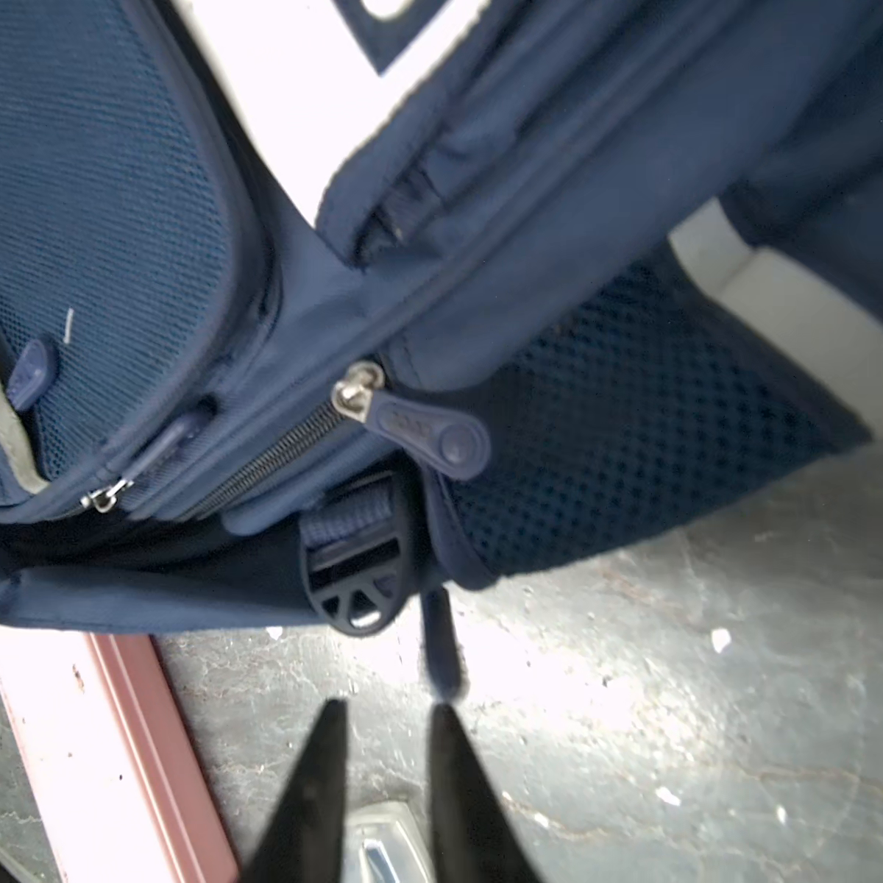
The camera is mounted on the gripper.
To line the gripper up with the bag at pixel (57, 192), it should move 88 millimeters to the left and 84 millimeters up.
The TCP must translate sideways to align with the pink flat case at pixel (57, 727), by 153 millimeters to the left.
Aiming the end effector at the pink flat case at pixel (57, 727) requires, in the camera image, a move down.
